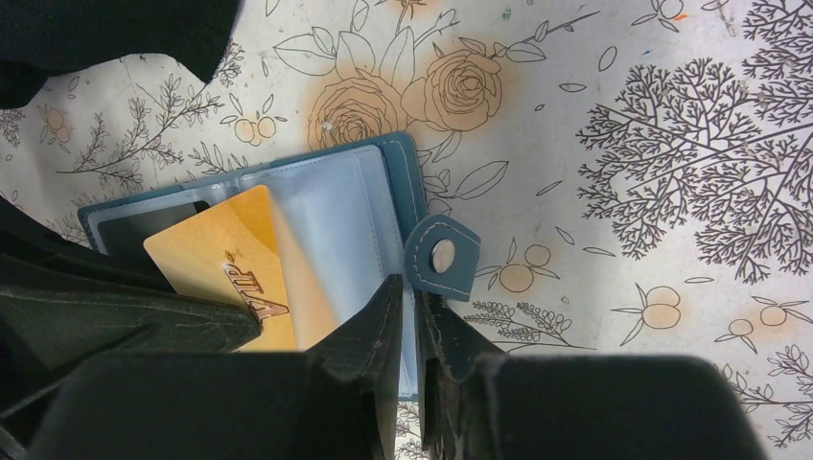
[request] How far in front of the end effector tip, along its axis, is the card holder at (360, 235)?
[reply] About 1.7 centimeters.
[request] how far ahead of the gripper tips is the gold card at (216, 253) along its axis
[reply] About 1.7 centimeters.
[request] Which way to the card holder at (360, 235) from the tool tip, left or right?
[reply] Left.
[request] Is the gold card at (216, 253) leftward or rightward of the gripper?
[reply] Left.
